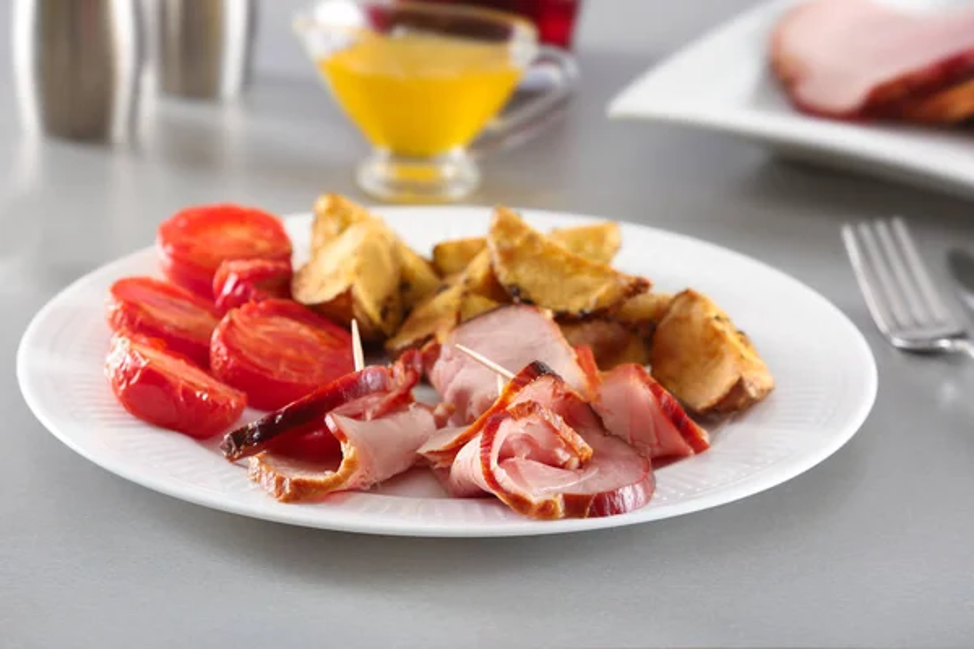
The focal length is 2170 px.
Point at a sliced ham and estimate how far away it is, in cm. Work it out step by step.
Pixel: (551, 466)
Opposite edges: (461, 451), (653, 484)
Span in the image = √((653 - 461)² + (484 - 451)²) = 195 px
Real span ≈ 5.4 cm
Distance = focal length × real span / span in the image = 2170 × 5.4 / 195 = 60.1 cm
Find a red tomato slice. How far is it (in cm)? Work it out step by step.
Pixel: (278, 352)
Opposite edges: (210, 351), (351, 354)
Span in the image = √((351 - 210)² + (354 - 351)²) = 141 px
Real span ≈ 4.5 cm
Distance = focal length × real span / span in the image = 2170 × 4.5 / 141 = 69.3 cm
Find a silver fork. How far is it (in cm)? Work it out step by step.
Pixel: (901, 289)
Opposite edges: (856, 224), (971, 356)
Span in the image = √((971 - 856)² + (356 - 224)²) = 175 px
Real span ≈ 6.5 cm
Distance = focal length × real span / span in the image = 2170 × 6.5 / 175 = 80.6 cm
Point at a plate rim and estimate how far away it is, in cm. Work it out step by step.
Pixel: (478, 531)
Opposite edges: (36, 414), (874, 401)
Span in the image = √((874 - 36)² + (414 - 401)²) = 838 px
Real span ≈ 23.5 cm
Distance = focal length × real span / span in the image = 2170 × 23.5 / 838 = 60.9 cm
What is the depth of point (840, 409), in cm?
66.6
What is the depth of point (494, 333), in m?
0.67
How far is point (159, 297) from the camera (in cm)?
71.3
